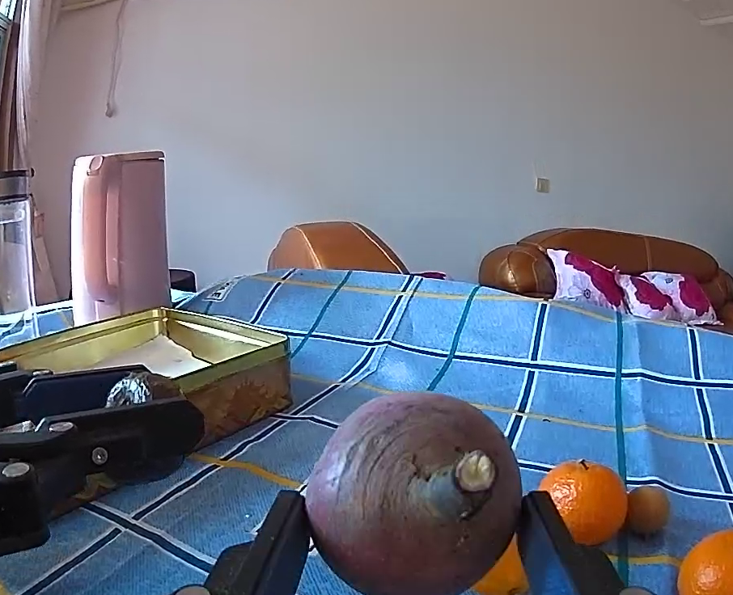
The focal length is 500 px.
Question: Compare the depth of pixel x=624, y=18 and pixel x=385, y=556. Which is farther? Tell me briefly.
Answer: Pixel x=624, y=18 is further away.

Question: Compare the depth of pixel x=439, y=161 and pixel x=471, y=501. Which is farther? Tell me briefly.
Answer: Pixel x=439, y=161 is further away.

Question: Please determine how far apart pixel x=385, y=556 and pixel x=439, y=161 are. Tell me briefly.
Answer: Estimated: 9.3 feet.

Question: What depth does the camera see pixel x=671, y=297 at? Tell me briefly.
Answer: About 8.2 feet.

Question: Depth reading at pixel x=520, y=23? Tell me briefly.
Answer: That's 8.8 feet.

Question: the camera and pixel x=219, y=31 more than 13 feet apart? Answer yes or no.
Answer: no

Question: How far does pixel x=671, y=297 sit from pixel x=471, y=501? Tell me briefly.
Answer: Around 9.8 feet, point to point.

